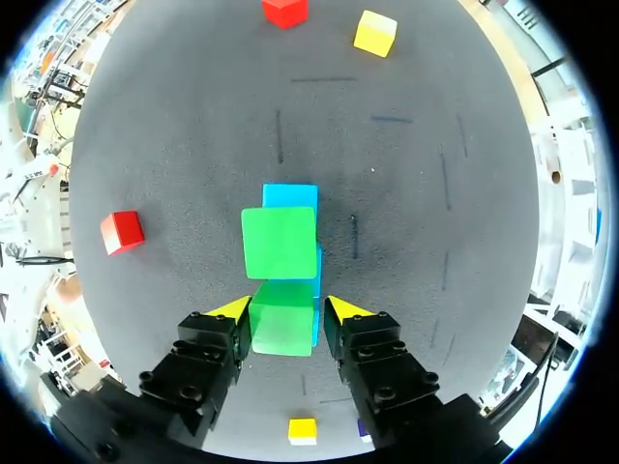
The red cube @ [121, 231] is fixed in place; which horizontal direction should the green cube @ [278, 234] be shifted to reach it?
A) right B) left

B

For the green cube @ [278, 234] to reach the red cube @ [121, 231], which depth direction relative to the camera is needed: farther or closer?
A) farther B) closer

A

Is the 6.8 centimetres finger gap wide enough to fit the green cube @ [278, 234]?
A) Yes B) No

A

